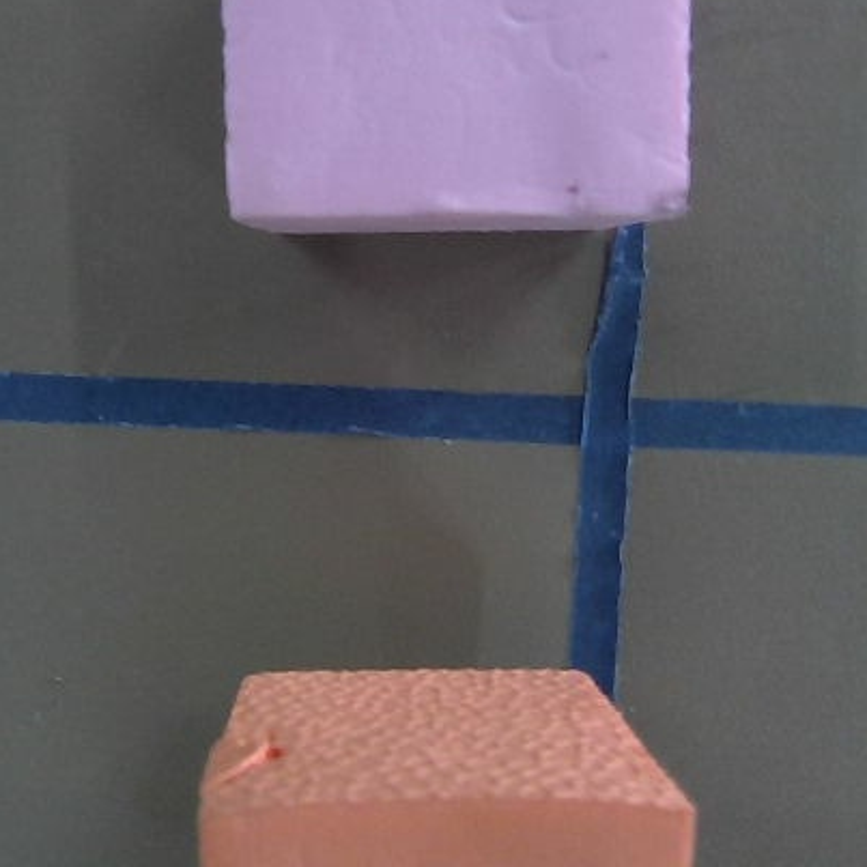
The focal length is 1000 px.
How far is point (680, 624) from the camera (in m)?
0.198
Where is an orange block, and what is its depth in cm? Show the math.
Pixel: (364, 769)
Endpoints: (207, 768), (661, 768)
Apparent size = 661 − 207 = 454 px
Real size ≈ 6.0 cm
Distance from the camera = focal length × real size / apparent size = 1000 × 6.0 / 454 = 13.2 cm
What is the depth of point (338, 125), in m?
0.133
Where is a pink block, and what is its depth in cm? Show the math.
Pixel: (455, 7)
Endpoints: (226, 33), (687, 33)
Apparent size = 687 − 226 = 461 px
Real size ≈ 6.1 cm
Distance from the camera = focal length × real size / apparent size = 1000 × 6.1 / 461 = 13.2 cm
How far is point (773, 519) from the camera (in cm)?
19.6
